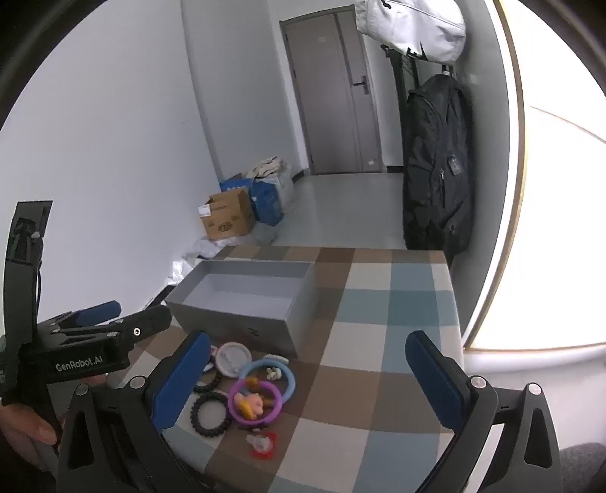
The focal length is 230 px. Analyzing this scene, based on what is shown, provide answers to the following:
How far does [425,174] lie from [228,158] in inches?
56.61

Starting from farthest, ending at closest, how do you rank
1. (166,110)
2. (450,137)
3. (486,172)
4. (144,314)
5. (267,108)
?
(267,108)
(166,110)
(450,137)
(486,172)
(144,314)

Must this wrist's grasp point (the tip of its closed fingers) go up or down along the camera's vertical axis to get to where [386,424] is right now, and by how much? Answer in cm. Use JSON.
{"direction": "down", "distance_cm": 10.2}

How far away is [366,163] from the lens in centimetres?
232.0

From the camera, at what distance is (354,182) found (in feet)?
7.057

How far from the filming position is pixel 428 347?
8.2cm

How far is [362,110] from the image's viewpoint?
6.516 ft

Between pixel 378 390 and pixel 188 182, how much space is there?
1.347m

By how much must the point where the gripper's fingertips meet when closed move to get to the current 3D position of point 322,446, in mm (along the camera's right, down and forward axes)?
(11, 118, 25)

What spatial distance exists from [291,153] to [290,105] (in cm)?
58.0

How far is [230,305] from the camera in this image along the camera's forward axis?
1.084 ft

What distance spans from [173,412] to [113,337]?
0.233 feet

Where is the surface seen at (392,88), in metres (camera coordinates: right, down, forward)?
(0.828, -1.734, 1.722)

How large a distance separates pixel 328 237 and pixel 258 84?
5.153 feet

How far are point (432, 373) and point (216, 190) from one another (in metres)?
1.521

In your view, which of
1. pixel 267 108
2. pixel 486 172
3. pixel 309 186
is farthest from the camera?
pixel 309 186

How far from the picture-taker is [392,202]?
1.619 meters

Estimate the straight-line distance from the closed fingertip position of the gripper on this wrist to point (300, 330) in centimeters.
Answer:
12.3

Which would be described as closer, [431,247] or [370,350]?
[370,350]

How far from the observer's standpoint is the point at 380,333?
248 millimetres

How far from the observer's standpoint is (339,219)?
1495mm

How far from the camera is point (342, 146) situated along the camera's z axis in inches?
90.68

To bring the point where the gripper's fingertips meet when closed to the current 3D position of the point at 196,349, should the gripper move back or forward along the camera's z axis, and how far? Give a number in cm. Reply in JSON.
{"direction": "back", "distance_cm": 4.4}

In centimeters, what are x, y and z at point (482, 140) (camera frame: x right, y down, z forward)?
(32.0, -22.8, 29.7)

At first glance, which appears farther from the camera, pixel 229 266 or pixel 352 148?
pixel 352 148

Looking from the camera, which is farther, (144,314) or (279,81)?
(279,81)

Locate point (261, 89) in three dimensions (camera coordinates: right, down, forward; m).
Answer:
(-0.428, -1.564, 1.641)
